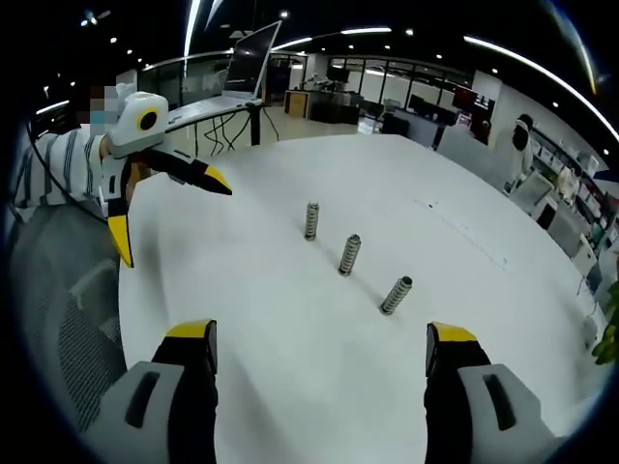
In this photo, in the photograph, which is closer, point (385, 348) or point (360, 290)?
point (385, 348)

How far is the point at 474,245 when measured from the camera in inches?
12.79

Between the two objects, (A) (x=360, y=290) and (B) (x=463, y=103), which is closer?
(A) (x=360, y=290)

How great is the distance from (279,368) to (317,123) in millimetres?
4917

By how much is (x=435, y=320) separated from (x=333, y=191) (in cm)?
29.4

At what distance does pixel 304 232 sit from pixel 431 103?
5.444 meters

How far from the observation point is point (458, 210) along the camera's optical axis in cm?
42.1

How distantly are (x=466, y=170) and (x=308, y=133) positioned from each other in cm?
315.9

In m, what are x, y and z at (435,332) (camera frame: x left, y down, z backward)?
(-0.052, 0.042, -0.072)

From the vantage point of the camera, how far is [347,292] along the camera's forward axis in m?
0.231

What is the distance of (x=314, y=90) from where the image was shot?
13.359 ft

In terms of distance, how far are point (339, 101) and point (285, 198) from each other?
16.269ft

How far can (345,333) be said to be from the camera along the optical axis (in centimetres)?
19.2

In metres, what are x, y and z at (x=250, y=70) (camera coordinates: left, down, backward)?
(0.192, -0.471, -0.414)

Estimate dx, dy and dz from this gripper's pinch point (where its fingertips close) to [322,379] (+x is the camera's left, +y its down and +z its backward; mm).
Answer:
(0, 69, -29)

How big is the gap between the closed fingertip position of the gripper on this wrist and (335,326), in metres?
0.080

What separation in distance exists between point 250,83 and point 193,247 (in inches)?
18.48

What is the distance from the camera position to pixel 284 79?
4442 mm

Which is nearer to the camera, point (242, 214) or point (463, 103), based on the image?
point (242, 214)

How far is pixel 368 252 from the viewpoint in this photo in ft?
0.927

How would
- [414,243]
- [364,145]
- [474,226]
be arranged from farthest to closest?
[364,145], [474,226], [414,243]

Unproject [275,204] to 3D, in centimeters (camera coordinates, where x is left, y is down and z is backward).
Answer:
(7.4, -5.5, -34.7)

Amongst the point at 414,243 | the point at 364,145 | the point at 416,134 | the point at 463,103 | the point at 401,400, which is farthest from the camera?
the point at 416,134

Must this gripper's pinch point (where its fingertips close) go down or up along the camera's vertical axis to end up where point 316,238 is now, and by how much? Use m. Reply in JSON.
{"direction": "up", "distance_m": 0.059}

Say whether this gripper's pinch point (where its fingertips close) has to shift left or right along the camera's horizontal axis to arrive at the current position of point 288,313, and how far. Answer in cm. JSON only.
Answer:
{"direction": "left", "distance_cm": 3.5}

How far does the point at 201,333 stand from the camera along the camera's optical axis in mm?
70

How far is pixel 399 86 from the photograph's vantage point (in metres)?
4.137
